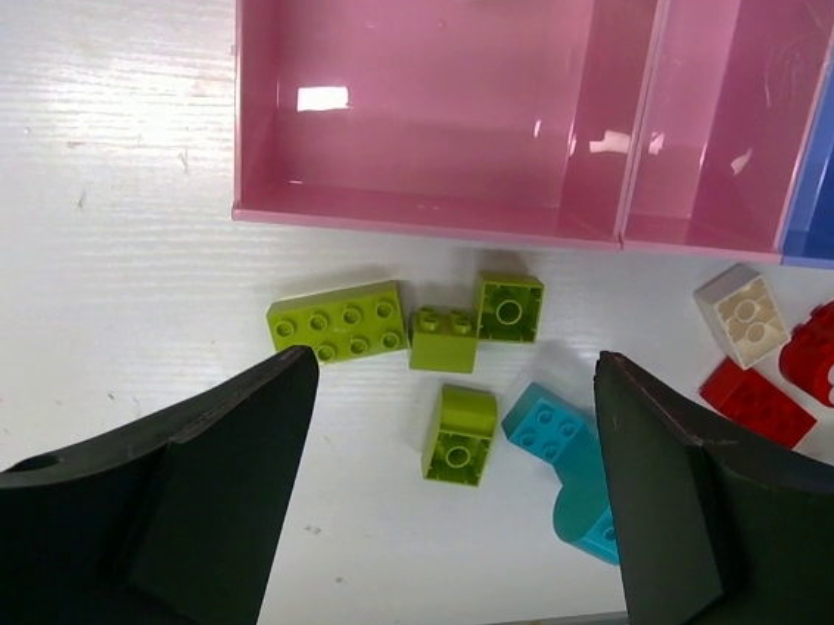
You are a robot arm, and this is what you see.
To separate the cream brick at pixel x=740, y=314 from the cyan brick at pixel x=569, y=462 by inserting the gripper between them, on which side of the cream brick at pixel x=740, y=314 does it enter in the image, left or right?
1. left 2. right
1
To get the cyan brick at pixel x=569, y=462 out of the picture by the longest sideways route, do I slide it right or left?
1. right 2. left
2
